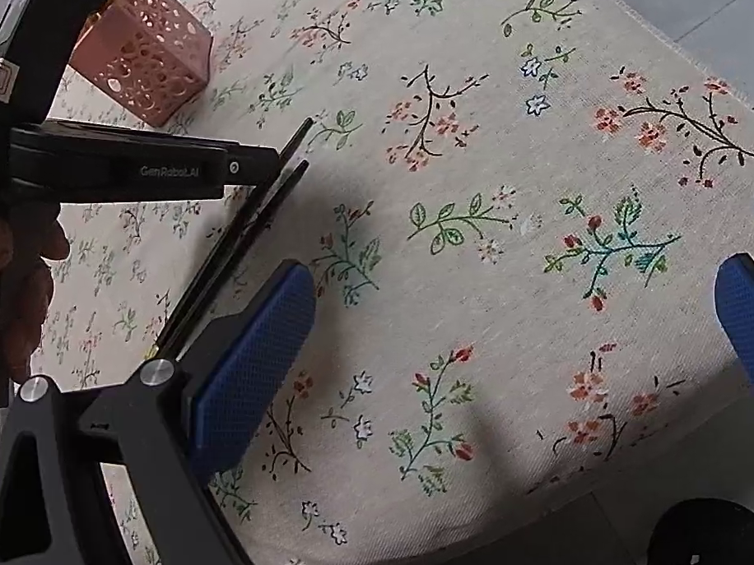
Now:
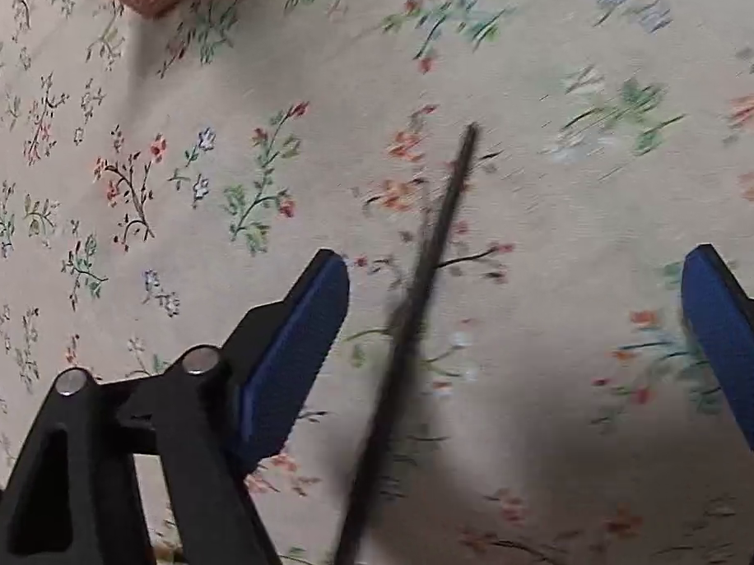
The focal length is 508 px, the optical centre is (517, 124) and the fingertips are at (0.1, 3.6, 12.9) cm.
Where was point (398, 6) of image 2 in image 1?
[256, 98]
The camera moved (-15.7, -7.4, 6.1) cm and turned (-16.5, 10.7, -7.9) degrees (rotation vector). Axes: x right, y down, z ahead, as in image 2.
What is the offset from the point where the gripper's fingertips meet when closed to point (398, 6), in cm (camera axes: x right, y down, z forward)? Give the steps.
In image 1: (256, 98)
Lens distortion: too large to triangulate
Estimated depth ≈ 16.6 cm
Right of the camera ≈ -4.0 cm
Down from the camera ≈ -4.0 cm
Offset = (right, down, depth) − fingertips = (-4.0, -4.0, 16.6) − (0.1, 3.6, 12.9) = (-4.1, -7.6, 3.7) cm
Between the fingers? no
